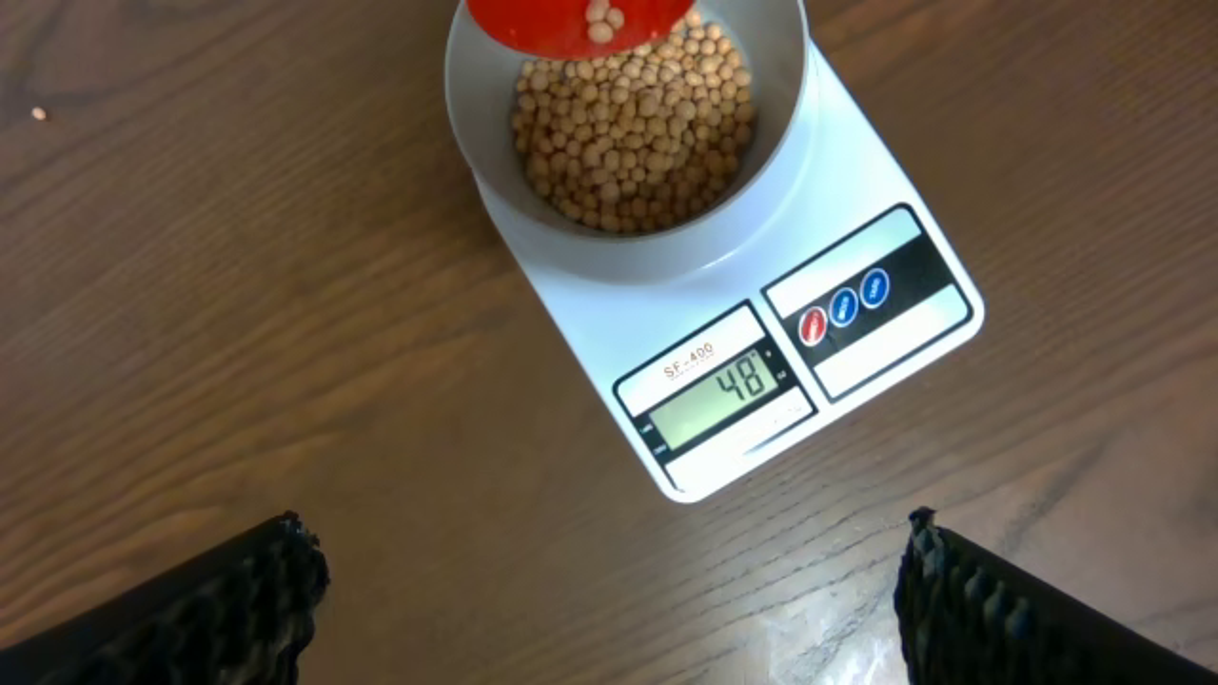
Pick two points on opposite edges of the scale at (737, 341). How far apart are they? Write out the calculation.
Actual size: about 15.0 cm
Opposite edges: (564, 334), (881, 142)
Size in the image = sqrt((881 - 564)^2 + (334 - 142)^2) = 371 px
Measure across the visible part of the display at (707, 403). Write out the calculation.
Actual size: about 5.1 cm
Opposite edges: (661, 432), (766, 367)
Size in the image = sqrt((766 - 661)^2 + (432 - 367)^2) = 123 px
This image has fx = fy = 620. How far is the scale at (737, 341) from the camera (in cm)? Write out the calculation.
Distance = focal length * actual size / size in the image = 620 * 15.0 / 371 = 25.1 cm
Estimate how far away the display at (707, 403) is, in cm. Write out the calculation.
Distance = focal length * actual size / size in the image = 620 * 5.1 / 123 = 25.7 cm
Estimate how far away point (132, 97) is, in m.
0.32
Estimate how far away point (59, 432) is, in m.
0.32
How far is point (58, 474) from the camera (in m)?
0.32
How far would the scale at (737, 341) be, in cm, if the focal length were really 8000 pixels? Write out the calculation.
Distance = focal length * actual size / size in the image = 8000 * 15.0 / 371 = 323.5 cm
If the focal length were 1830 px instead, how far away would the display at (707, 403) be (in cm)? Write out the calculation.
Distance = focal length * actual size / size in the image = 1830 * 5.1 / 123 = 75.9 cm
